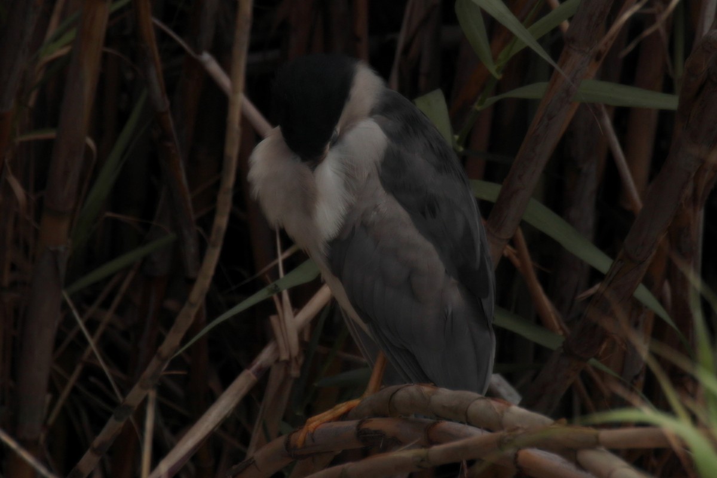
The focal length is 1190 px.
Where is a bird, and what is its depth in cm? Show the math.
Location: (380, 217)
Endpoints: (294, 60), (477, 392)
Apparent size = √((477 − 294)² + (392 − 60)²) = 379 px
Actual size ≈ 42.1 cm
Depth = focal length × actual size / apparent size = 1190 × 42.1 / 379 = 132.2 cm
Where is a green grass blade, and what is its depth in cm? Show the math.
Location: (570, 241)
Endpoints: (471, 180), (680, 334)
Apparent size = √((680 − 471)² + (334 − 180)²) = 260 px
Actual size ≈ 27.6 cm
Depth = focal length × actual size / apparent size = 1190 × 27.6 / 260 = 126.3 cm
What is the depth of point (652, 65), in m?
1.471
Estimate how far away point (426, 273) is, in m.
1.326
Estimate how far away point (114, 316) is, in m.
1.679
